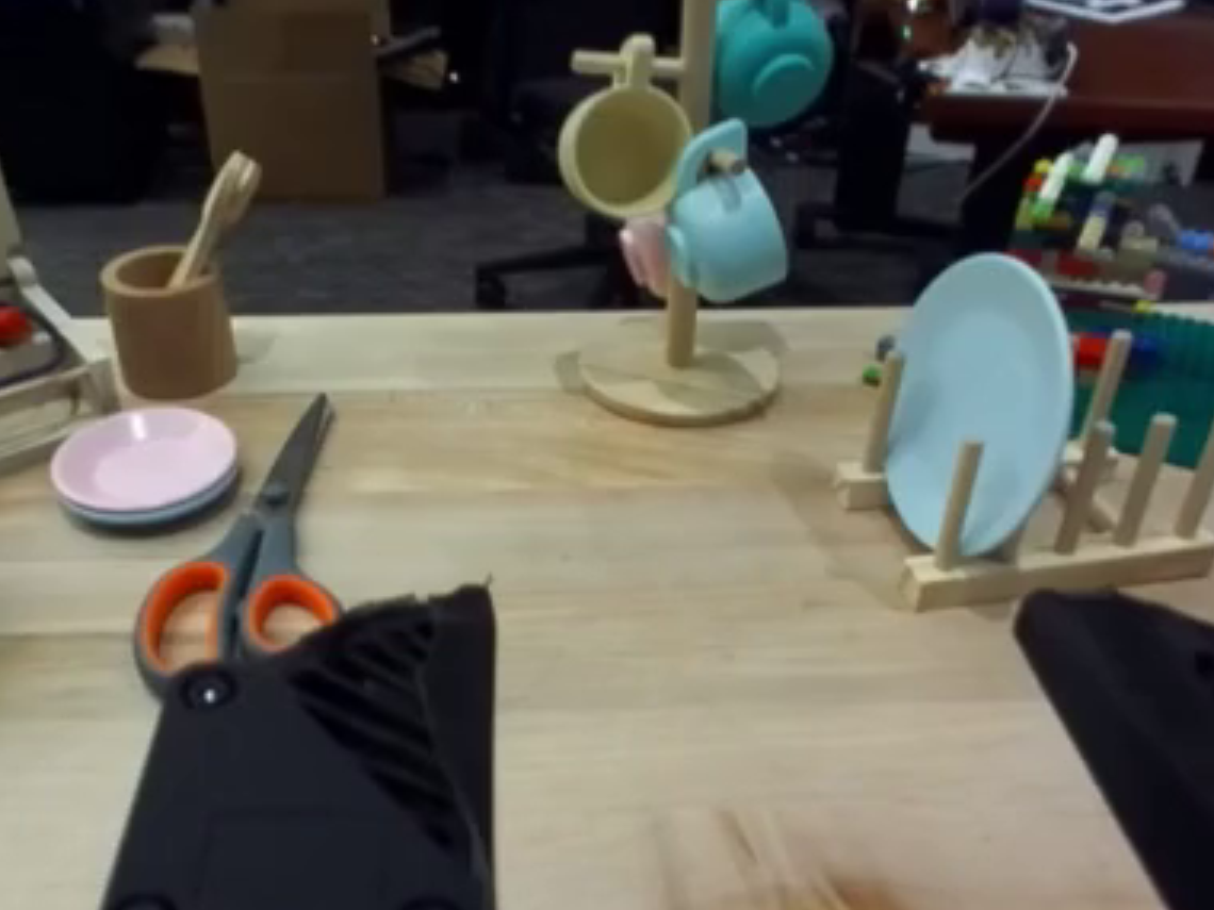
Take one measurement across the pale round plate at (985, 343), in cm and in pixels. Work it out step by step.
Physical size ~ 11.2 cm
Opposite edges: (969, 554), (993, 258)
Size in pixels = sqrt((993 - 969)**2 + (554 - 258)**2) = 297 px
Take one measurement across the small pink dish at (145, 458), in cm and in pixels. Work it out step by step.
Physical size ~ 7.8 cm
Opposite edges: (51, 470), (235, 449)
Size in pixels = sqrt((235 - 51)**2 + (470 - 449)**2) = 185 px
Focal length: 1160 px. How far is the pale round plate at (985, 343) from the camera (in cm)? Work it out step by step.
Distance = focal length * physical size / size in pixels = 1160 * 11.2 / 297 = 43.7 cm
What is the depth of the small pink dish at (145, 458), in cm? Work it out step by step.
Distance = focal length * physical size / size in pixels = 1160 * 7.8 / 185 = 48.9 cm
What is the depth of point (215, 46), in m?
2.904
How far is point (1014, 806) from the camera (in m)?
0.372
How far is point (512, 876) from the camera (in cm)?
35.1
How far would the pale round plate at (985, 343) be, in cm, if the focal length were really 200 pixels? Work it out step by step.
Distance = focal length * physical size / size in pixels = 200 * 11.2 / 297 = 7.5 cm
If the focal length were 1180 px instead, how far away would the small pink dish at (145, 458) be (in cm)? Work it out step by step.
Distance = focal length * physical size / size in pixels = 1180 * 7.8 / 185 = 49.8 cm
